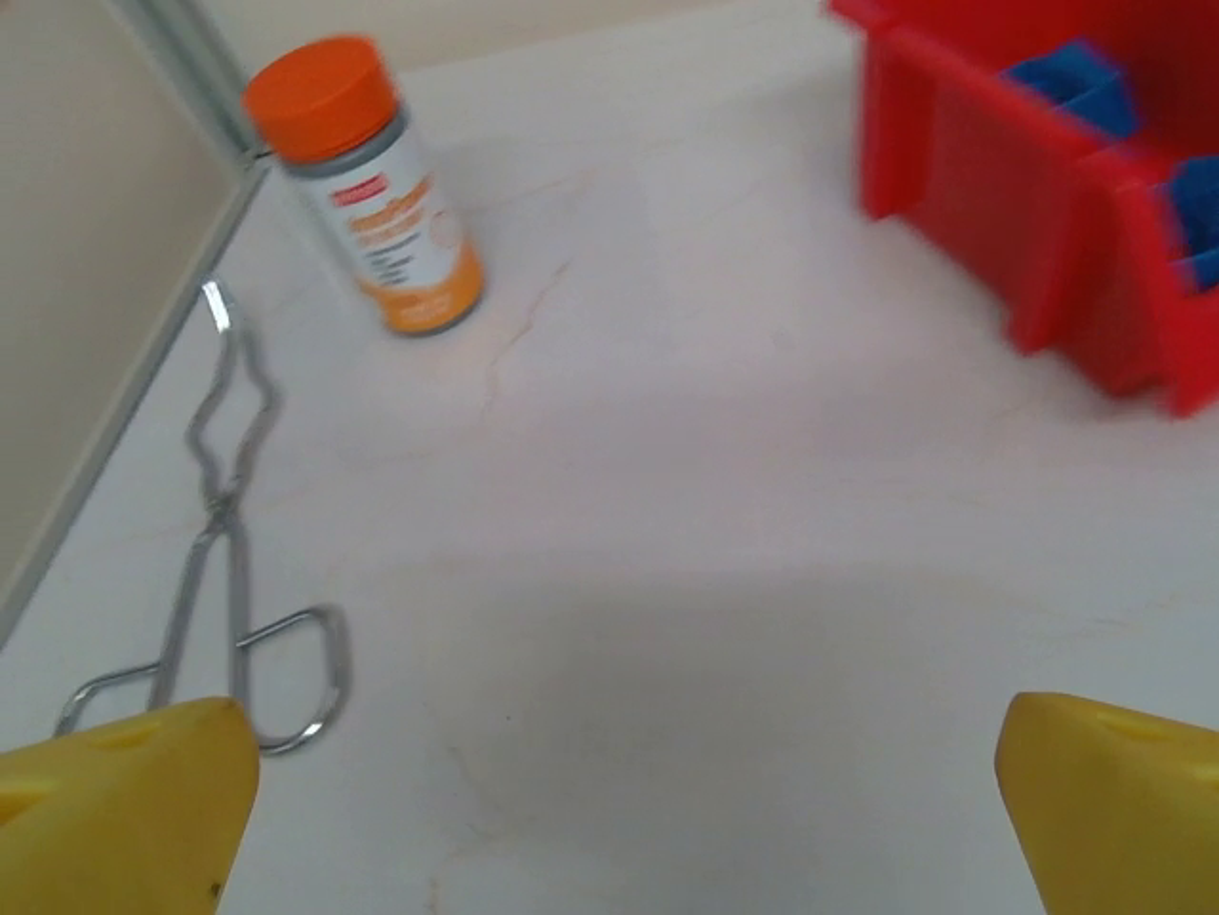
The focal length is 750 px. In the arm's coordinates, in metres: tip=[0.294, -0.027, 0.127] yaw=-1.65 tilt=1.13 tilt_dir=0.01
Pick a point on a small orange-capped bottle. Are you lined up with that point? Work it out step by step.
Small orange-capped bottle: at (328, 109)
Spot straight below the gripper: (717, 887)
Error right in the image ≈ -0.098 m
Error up in the image ≈ 0.216 m
Image right, in the arm's axes = (cos(yaw), sin(yaw)) = (cos(-1.65), sin(-1.65)) = (-0.079, -0.997)
Image up, in the arm's axes = (-sin(yaw), cos(yaw)) = (0.997, -0.079)
Move = error right × image right + error up × image up = -0.098 × (-0.079, -0.997) + 0.216 × (0.997, -0.079) = (0.223, 0.081) m
Target = tip + move = (0.294, -0.027) + (0.223, 0.081) = (0.517, 0.054) m
Distance to move = √(0.223² + 0.081²) = 0.237 m
Lined up (within 0.02 m)? 0.237 ≥ 0.02, so no
